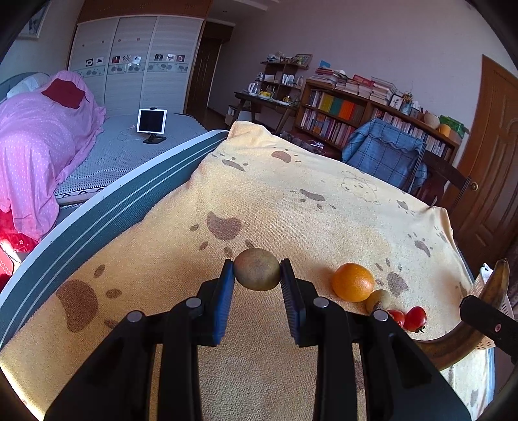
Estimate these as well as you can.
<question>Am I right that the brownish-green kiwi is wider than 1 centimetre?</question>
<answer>yes</answer>
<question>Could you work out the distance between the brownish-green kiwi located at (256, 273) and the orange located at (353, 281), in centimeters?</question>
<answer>~10.4 centimetres</answer>
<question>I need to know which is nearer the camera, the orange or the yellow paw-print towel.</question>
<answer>the orange</answer>
